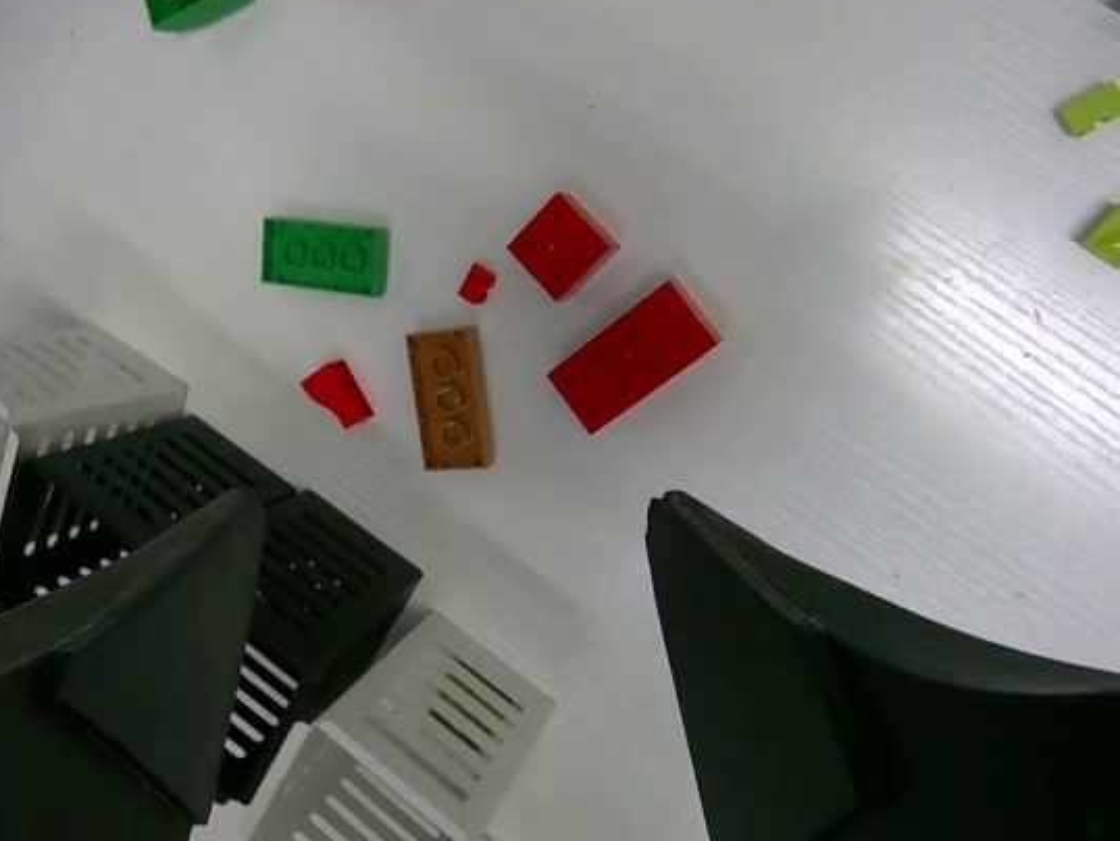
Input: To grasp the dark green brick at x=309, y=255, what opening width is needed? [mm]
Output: 31 millimetres
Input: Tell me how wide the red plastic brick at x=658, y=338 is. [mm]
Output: 31 millimetres
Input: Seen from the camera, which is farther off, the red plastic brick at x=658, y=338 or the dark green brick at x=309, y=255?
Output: the dark green brick
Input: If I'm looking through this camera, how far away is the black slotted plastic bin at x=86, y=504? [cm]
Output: 33.8 centimetres
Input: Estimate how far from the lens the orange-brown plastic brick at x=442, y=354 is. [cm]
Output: 36.7 centimetres
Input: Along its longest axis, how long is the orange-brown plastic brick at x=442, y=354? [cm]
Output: 6.3 centimetres
